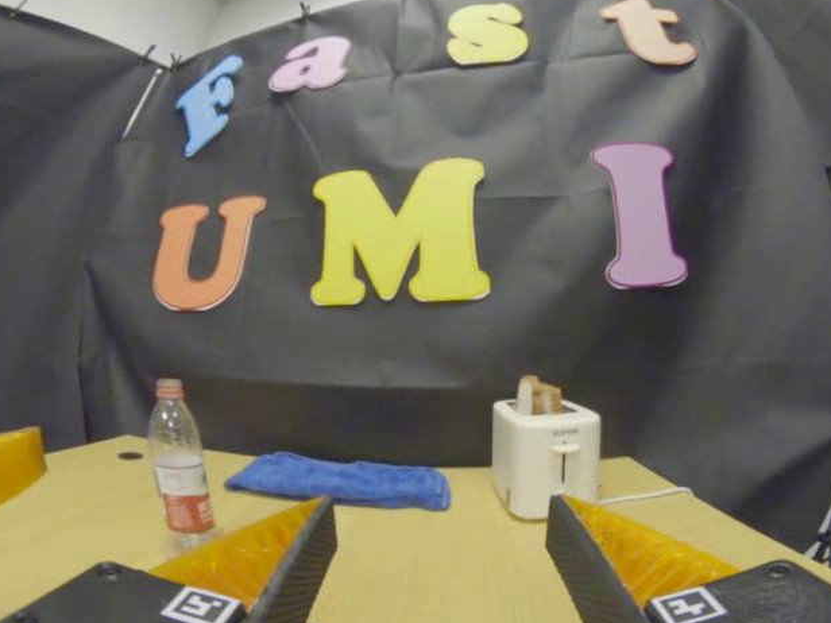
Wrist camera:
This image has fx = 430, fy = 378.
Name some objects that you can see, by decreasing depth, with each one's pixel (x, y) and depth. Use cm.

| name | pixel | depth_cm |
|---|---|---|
| colorful foam letter | [203, 105] | 99.4 |
| colorful foam letter | [317, 64] | 94.0 |
| colorful foam letter | [173, 286] | 88.2 |
| colorful foam letter | [483, 34] | 84.8 |
| colorful foam letter | [435, 217] | 80.8 |
| colorful foam letter | [645, 256] | 68.9 |
| blue towel | [281, 473] | 64.6 |
| white toaster | [536, 459] | 52.0 |
| plastic bottle | [174, 437] | 35.7 |

